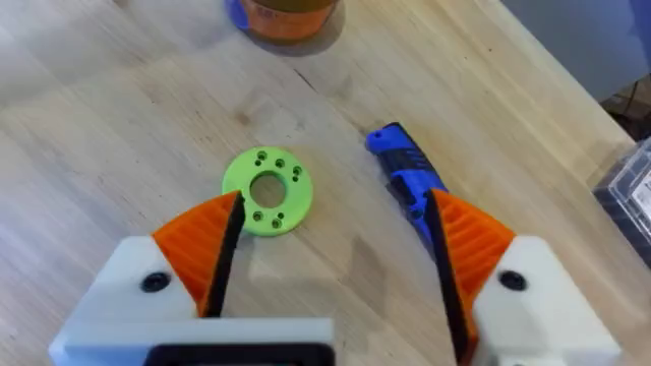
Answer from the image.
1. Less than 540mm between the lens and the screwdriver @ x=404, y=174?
Yep.
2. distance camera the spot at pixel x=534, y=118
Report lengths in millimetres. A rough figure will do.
510mm.
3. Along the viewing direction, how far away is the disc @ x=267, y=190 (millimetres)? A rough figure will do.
380mm.
